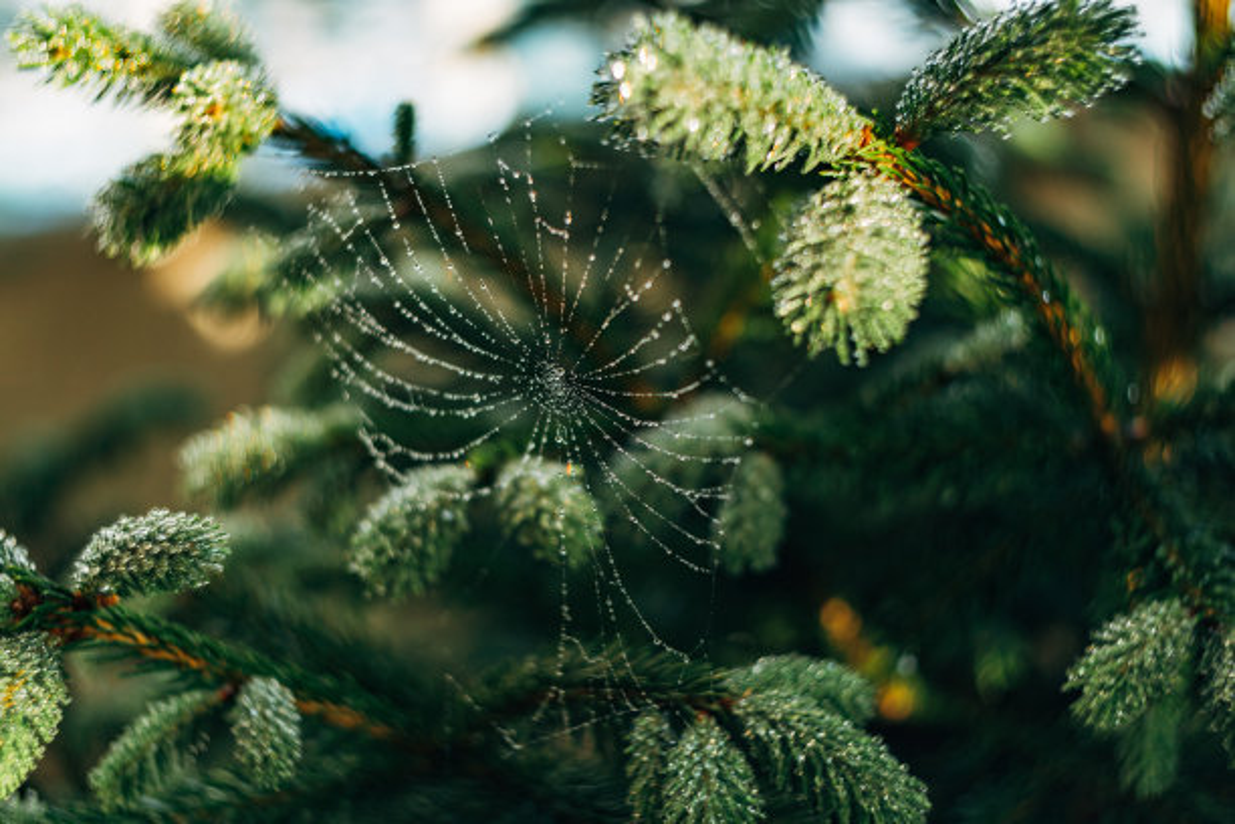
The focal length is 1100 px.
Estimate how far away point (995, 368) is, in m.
0.231
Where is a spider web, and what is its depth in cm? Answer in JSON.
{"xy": [535, 352], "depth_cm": 24.5}
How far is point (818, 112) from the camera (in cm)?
14.8
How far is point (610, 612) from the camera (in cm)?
23.8
